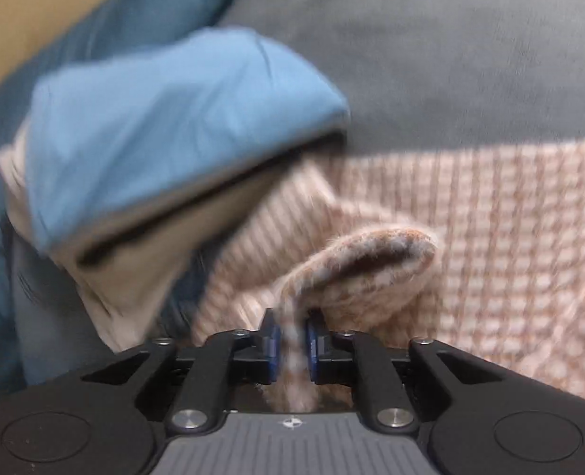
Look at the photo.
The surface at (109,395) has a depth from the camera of 6cm.
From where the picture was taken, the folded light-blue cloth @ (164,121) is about 19cm away.
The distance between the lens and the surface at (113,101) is 19cm.
